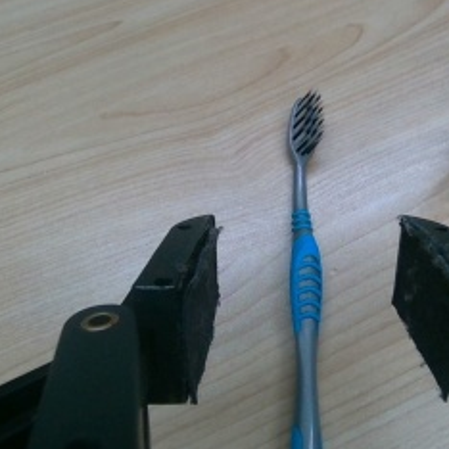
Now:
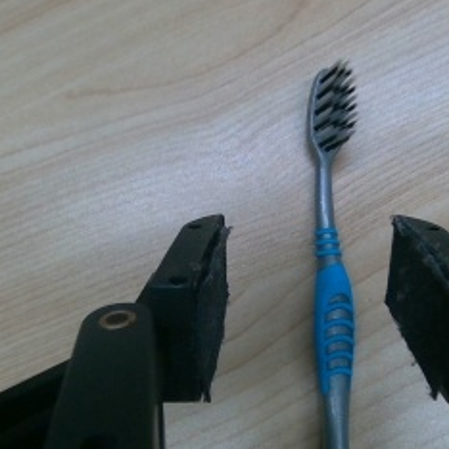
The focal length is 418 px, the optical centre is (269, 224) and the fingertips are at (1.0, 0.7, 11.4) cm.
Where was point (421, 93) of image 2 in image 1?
[375, 118]
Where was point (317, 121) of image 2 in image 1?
[295, 132]
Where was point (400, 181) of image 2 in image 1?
[358, 180]
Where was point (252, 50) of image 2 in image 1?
[247, 87]
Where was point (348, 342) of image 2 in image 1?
[316, 294]
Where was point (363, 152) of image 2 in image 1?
[330, 159]
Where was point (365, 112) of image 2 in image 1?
[331, 131]
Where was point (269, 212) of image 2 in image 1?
[255, 210]
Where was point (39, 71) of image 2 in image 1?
[82, 99]
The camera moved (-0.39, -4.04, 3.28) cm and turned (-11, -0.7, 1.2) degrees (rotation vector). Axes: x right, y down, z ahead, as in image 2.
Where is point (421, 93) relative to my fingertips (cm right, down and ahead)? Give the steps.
Match in image 1: (375, 118)
Lens distortion: small
Without the rotation = (375, 118) rotated by (11, 0.7, -1.2) degrees = (385, 24)
Disparity in y = 24 − 93 = -69 px
Pixels from centre = 24 − 224 = -200 px
Depth = (focal length × move down − pixels from centre × move ahead) / disparity = (418 × (-4.04) − (-200) × 3.28) / (-69) = (-1688.72 − (-656)) / (-69) = -1032.72 / (-69) = 15.0 cm
Right of the camera = (x − centre x) × depth / focal length = (421 − 269) × 15.0 / 418 = 5.5 cm
Down from the camera = (y − centre y) × depth / focal length = (93 − 224) × 15.0 / 418 = -4.7 cm
Offset = (right, down, depth) − fingertips = (5.5, -4.7, 15.0) − (1.0, 0.7, 11.4) = (4.5, -5.4, 3.6) cm
Would closing now pinch that exact spot? no
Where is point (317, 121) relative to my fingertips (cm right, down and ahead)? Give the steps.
Match in image 1: (295, 132)
Lens distortion: small
Without the rotation = (295, 132) rotated by (11, 0.7, -1.2) degrees = (299, 42)
Disparity in y = 42 − 121 = -79 px
Pixels from centre = 42 − 224 = -182 px
Depth = (focal length × move down − pixels from centre × move ahead) / disparity = (418 × (-4.04) − (-182) × 3.28) / (-79) = (-1688.72 − (-596.96)) / (-79) = -1091.76 / (-79) = 13.8 cm
Right of the camera = (x − centre x) × depth / focal length = (317 − 269) × 13.8 / 418 = 1.6 cm
Down from the camera = (y − centre y) × depth / focal length = (121 − 224) × 13.8 / 418 = -3.4 cm
Offset = (right, down, depth) − fingertips = (1.6, -3.4, 13.8) − (1.0, 0.7, 11.4) = (0.6, -4.1, 2.4) cm
Would closing now pinch that exact spot? no
